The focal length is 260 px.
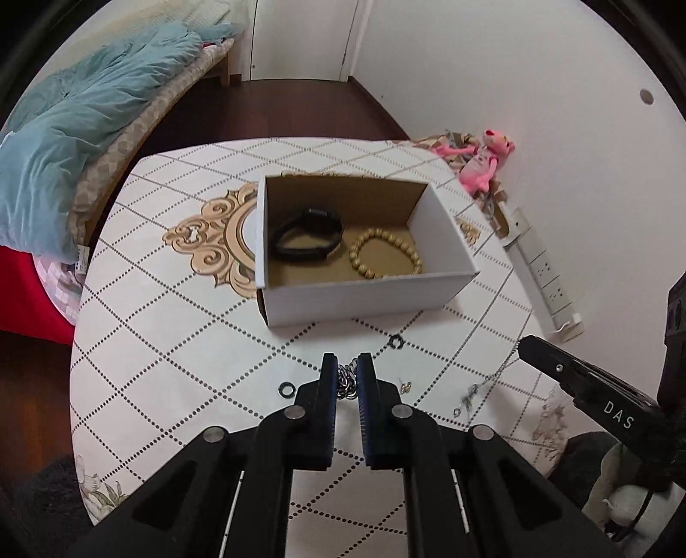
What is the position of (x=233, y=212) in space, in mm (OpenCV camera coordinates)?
(-130, -93, 280)

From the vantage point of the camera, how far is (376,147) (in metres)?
0.412

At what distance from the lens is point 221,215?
274mm

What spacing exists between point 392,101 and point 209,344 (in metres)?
1.693

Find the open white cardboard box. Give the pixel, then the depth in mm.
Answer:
(365, 301), 211 mm

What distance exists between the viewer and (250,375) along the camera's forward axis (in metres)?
0.200

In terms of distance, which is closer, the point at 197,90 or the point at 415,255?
the point at 415,255

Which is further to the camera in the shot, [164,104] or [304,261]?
[164,104]

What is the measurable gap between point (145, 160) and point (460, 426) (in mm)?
569

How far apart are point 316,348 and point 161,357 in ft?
0.468

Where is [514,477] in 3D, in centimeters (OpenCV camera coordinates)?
(4.2, 4.6, 4.3)

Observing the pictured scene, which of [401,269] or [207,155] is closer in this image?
[401,269]

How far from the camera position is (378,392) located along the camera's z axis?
0.085 m

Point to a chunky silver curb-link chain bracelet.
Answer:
(346, 383)

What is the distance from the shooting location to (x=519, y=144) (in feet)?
2.004

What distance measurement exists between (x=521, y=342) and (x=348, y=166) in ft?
1.072

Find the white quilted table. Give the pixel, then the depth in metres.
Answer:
(172, 335), 0.199 metres

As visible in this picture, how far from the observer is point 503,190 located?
0.732 meters

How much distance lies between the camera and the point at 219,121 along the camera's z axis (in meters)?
1.171

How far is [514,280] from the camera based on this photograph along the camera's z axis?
0.319 m
